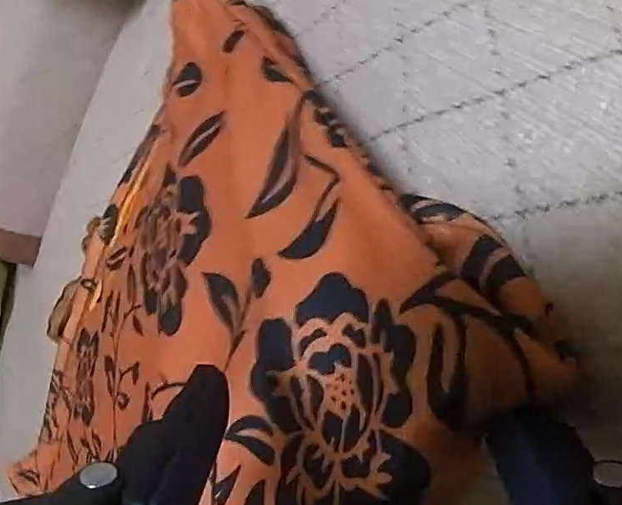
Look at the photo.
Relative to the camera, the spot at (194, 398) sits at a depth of 0.105 m.
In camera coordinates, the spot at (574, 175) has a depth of 0.104 m.
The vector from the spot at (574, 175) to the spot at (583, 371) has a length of 0.043 m.
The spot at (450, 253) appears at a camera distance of 0.116 m.
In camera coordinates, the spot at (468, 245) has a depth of 0.115 m.
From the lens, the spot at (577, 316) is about 0.099 m away.
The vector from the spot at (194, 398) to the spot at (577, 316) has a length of 0.083 m.
